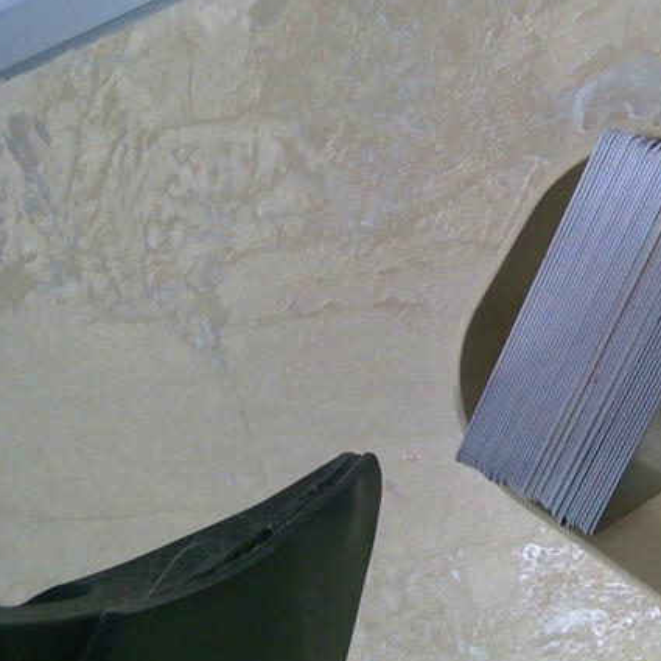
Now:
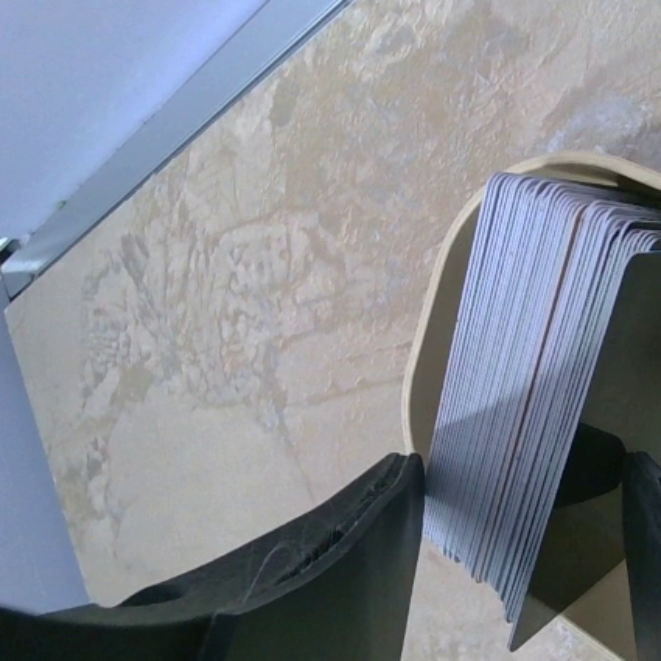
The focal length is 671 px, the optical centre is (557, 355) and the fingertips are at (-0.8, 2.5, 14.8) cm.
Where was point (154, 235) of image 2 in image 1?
[63, 119]
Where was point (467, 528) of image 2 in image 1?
[525, 445]
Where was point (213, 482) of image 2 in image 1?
[110, 406]
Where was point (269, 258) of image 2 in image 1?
[227, 164]
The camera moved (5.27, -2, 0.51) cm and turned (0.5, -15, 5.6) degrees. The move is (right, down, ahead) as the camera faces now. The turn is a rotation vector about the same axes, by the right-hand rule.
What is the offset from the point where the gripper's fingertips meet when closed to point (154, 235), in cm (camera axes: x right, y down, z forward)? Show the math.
Match in image 1: (63, 119)
Lens distortion: small
Without the rotation = (63, 119) rotated by (-0.5, 15, -5.6) degrees = (279, 192)
Parallax in x = 279 - 154 = 125 px
Pixels from centre = 279 - 557 = -278 px
Depth = (focal length * move right - pixels from centre * move ahead) / parallax = (671 * 5.27 - (-278) * 0.51) / 125 = (3536.17 - (-141.78)) / 125 = 3677.95 / 125 = 29.4 cm
Right of the camera ~ -17.9 cm
Down from the camera ~ -5.3 cm
Offset = (right, down, depth) - fingertips = (-17.9, -5.3, 29.4) - (-0.8, 2.5, 14.8) = (-17.1, -7.8, 14.6) cm
If I closed now, would that point be between the fingertips? no
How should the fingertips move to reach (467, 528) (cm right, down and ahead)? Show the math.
Match in image 1: (525, 445)
Lens distortion: small
Without the rotation = (525, 445) rotated by (-0.5, 15, -5.6) degrees = (712, 447)
Parallax in x = 712 - 467 = 245 px
Pixels from centre = 712 - 557 = 155 px
Depth = (focal length * move right - pixels from centre * move ahead) / parallax = (671 * 5.27 - 155 * 0.51) / 245 = (3536.17 - 79.05) / 245 = 3457.12 / 245 = 14.1 cm
Right of the camera = (x - centre x) * depth / focal length = (467 - 557) * 14.1 / 671 = -1.9 cm
Down from the camera = (y - centre y) * depth / focal length = (528 - 355) * 14.1 / 671 = 3.6 cm
Offset = (right, down, depth) - fingertips = (-1.9, 3.6, 14.1) - (-0.8, 2.5, 14.8) = (-1.1, 1.1, -0.7) cm
If I closed now, would that point be between the fingertips? yes
